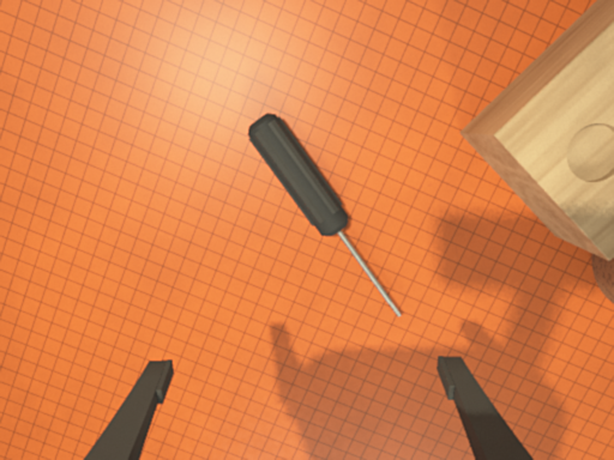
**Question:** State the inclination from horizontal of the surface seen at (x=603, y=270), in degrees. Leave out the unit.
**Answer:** 84

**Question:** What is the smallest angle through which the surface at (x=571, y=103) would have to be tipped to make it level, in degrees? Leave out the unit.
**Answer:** 0

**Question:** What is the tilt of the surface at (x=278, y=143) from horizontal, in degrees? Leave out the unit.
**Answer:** 9

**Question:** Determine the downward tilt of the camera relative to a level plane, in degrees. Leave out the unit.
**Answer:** 78

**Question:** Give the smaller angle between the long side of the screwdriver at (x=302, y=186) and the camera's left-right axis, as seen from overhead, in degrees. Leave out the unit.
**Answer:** 54

